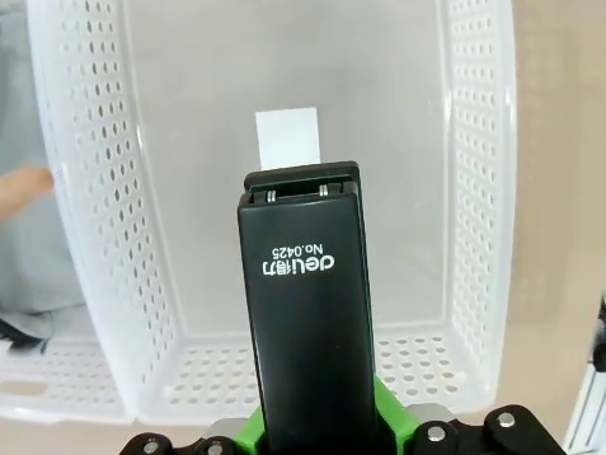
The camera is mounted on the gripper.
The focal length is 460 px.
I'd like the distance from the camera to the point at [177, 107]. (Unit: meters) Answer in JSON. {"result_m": 0.262}
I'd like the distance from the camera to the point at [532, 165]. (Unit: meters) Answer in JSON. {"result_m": 0.264}
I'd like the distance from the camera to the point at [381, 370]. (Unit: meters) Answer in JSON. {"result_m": 0.270}
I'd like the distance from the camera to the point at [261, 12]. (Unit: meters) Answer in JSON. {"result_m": 0.241}
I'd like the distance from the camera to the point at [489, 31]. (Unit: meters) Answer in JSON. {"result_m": 0.185}
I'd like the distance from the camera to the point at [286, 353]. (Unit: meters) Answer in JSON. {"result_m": 0.102}
